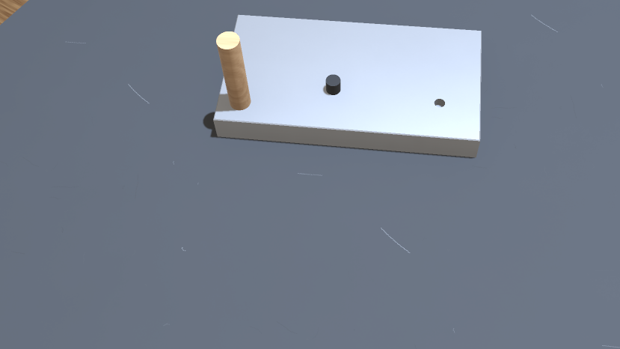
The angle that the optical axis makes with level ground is 59°.
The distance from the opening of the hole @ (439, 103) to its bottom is 0.6 centimeters.
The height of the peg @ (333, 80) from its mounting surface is 0.8 centimeters.
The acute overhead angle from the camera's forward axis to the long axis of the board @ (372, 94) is 79°.
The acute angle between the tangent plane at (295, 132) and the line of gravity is 0°.
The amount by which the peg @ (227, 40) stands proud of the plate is 4.9 centimeters.
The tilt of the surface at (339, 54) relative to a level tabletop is 0°.
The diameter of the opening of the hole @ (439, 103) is 0.6 centimeters.
